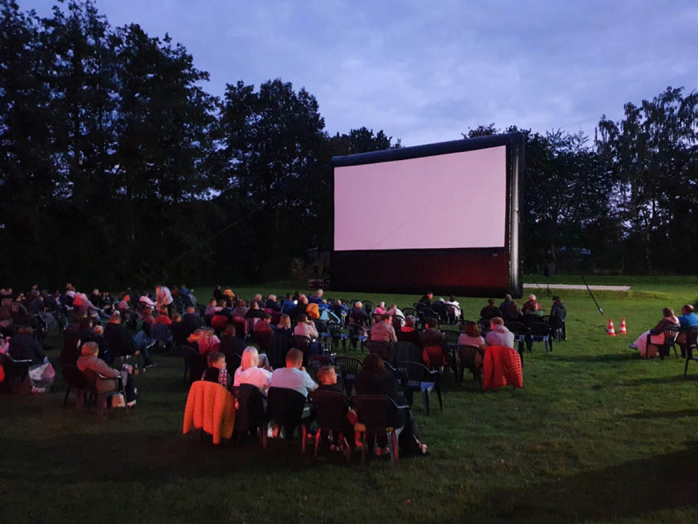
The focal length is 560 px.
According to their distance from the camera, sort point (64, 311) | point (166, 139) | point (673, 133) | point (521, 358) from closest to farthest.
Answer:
1. point (521, 358)
2. point (64, 311)
3. point (166, 139)
4. point (673, 133)

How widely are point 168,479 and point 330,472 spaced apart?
124 cm

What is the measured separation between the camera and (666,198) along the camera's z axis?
40.0m

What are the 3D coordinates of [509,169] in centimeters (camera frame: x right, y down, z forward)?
(339, -197, 1184)

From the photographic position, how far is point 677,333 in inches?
351

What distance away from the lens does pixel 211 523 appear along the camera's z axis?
11.5 ft

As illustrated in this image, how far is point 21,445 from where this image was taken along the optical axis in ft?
16.7

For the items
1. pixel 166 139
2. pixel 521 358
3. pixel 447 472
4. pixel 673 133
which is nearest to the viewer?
pixel 447 472

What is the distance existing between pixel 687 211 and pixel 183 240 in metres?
34.4

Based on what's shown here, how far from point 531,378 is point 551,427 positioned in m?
2.35

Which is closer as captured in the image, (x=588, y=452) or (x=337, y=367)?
(x=588, y=452)

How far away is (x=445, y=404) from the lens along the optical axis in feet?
21.5

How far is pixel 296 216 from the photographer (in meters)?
37.3

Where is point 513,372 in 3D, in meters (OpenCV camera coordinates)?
(2.10, 1.41, 7.15)

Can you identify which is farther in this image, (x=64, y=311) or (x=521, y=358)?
(x=64, y=311)

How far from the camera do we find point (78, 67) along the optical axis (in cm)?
2675

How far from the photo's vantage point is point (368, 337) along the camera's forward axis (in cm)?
955

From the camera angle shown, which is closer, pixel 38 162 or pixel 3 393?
pixel 3 393

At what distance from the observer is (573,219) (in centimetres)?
3884

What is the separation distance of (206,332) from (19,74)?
2248 cm

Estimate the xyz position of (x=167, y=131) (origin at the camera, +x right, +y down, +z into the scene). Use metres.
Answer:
(-9.44, -6.80, 29.11)

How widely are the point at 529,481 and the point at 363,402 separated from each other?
136 centimetres

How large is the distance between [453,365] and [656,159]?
129ft
